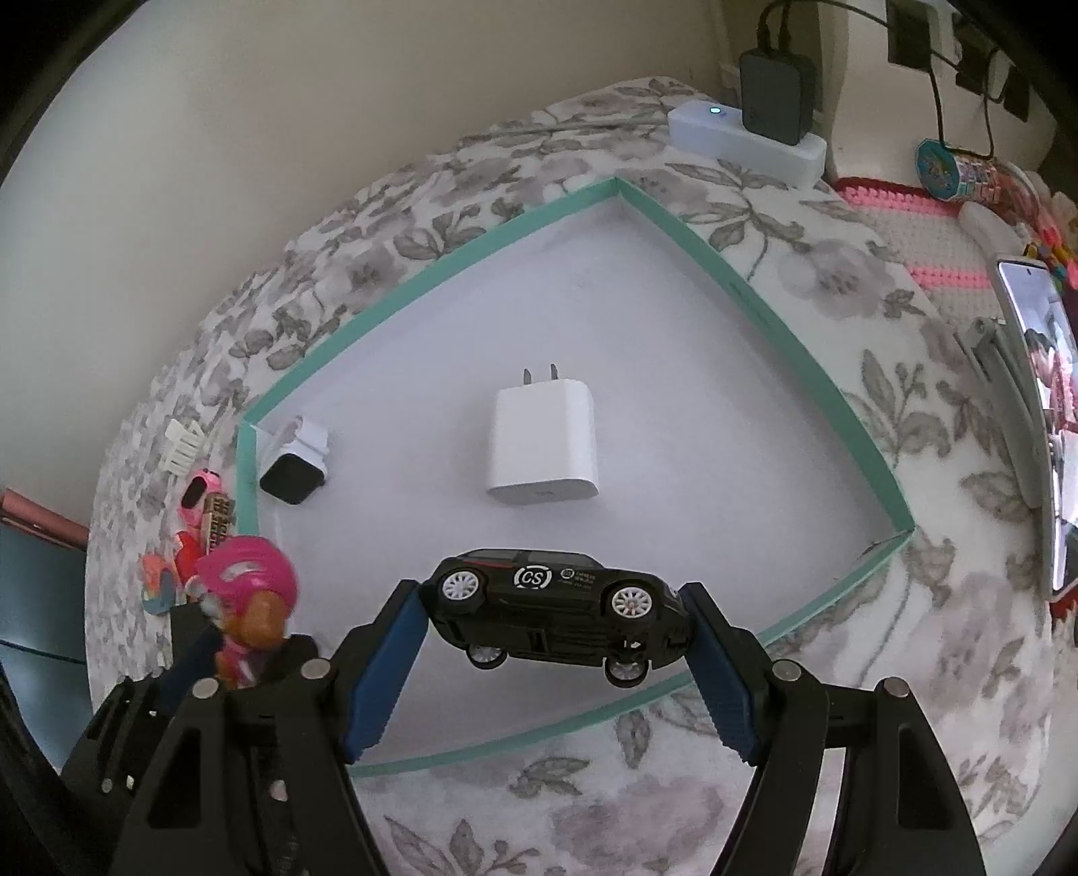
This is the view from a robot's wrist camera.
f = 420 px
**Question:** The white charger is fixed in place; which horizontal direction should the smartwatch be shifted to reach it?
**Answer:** right

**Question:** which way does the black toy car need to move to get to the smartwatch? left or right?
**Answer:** left

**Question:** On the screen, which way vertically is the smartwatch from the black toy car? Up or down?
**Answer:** up

